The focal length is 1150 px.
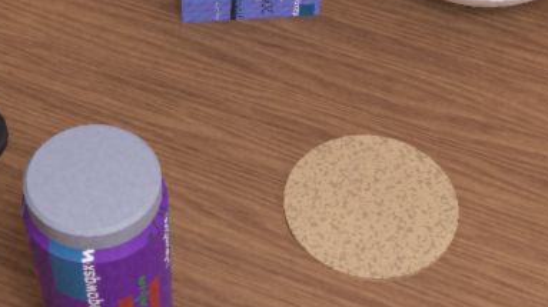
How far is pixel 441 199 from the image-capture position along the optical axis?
684 mm

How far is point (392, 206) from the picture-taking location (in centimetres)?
67.9

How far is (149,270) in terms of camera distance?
53.1 cm

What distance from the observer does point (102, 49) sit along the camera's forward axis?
74.8 cm

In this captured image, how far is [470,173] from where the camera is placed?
70.1 centimetres

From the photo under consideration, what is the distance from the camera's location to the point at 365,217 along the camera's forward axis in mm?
673

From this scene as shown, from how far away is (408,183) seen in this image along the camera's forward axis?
0.690m
